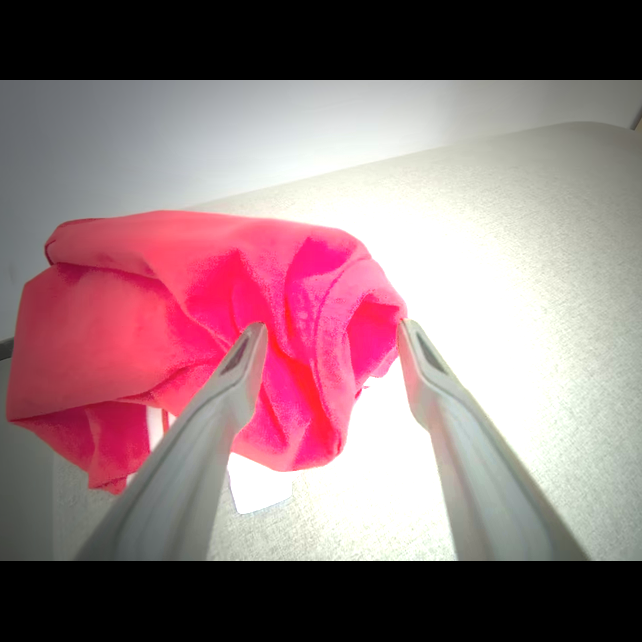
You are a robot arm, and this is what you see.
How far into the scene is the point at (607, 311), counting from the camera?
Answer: Approx. 28.2 cm
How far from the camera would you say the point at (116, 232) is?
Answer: Approx. 14.8 cm
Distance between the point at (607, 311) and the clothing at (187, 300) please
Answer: Approx. 33.5 cm
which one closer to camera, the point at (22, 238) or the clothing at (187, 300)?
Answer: The clothing at (187, 300)
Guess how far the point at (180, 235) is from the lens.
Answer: Approx. 13.2 cm
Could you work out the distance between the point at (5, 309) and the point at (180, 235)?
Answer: Approx. 78.8 cm
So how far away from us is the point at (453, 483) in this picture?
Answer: Approx. 6.7 cm
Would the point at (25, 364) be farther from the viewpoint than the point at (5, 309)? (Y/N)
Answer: N
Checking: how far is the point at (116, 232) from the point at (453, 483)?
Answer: Approx. 16.1 cm
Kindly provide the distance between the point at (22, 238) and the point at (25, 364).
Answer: Approx. 63.2 cm
